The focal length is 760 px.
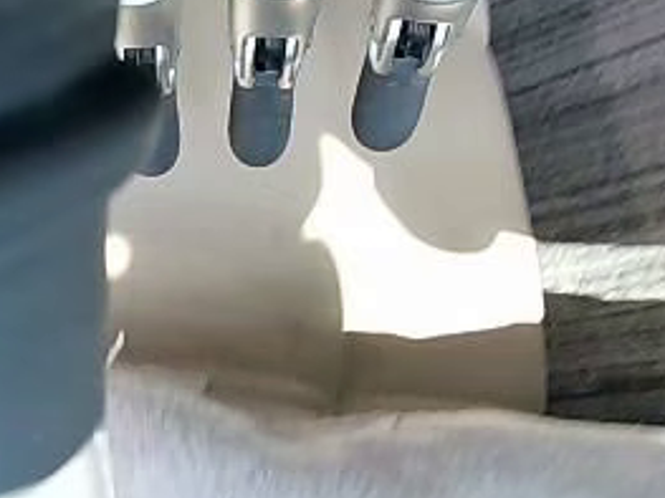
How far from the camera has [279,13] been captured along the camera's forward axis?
15.1 cm

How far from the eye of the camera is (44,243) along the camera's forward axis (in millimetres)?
62

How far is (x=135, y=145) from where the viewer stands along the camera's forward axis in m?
0.07

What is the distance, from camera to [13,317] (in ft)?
0.21

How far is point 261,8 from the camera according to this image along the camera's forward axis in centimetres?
14.9
